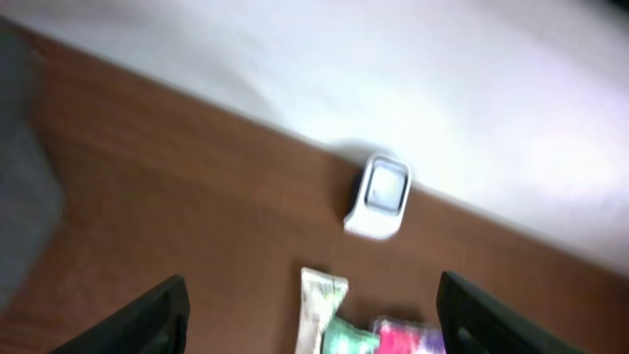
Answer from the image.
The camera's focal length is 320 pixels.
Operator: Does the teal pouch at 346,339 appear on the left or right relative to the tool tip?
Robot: Right, judging by the image.
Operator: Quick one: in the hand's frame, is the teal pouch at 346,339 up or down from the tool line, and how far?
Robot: You'd move 35.0 centimeters down.
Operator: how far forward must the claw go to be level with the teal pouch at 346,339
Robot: I'd say 24.6 centimeters.
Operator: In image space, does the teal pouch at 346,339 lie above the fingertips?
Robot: No.
